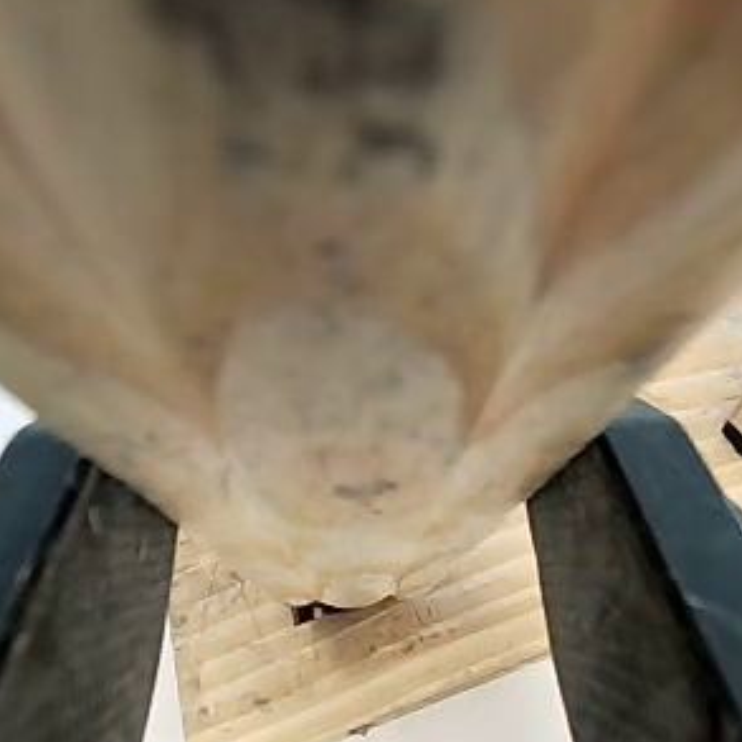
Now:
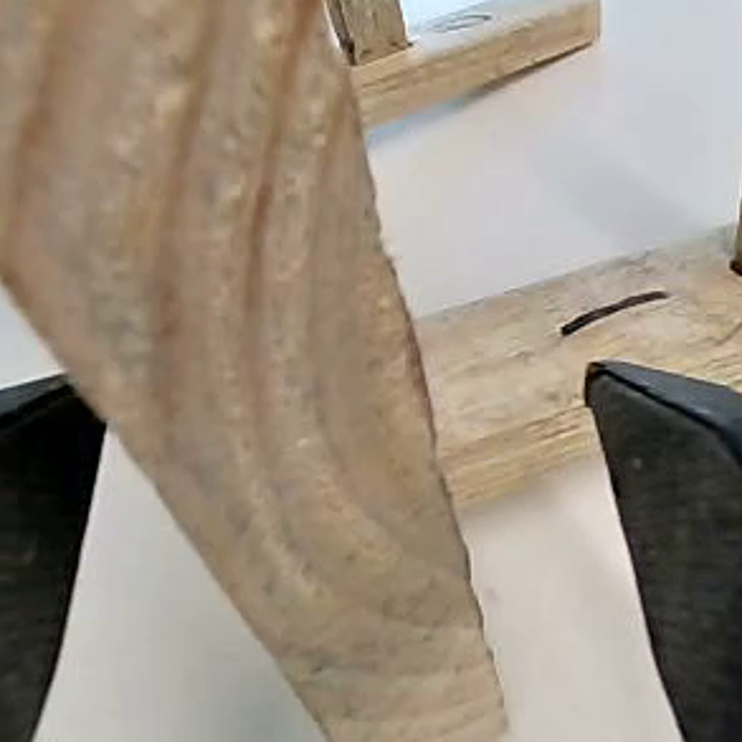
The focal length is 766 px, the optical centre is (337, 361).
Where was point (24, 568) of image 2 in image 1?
on the gripper
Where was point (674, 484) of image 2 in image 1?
on the gripper
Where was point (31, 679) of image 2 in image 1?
on the gripper
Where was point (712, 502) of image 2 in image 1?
on the gripper
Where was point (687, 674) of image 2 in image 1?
on the gripper
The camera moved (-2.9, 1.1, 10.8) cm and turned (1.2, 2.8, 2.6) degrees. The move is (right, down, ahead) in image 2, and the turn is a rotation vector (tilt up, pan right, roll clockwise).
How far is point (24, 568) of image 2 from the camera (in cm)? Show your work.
In image 1: it moves with the camera, so can't triangulate
Depth ≈ 7.4 cm
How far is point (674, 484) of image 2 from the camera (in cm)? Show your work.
In image 1: it moves with the camera, so can't triangulate
Depth ≈ 7.7 cm
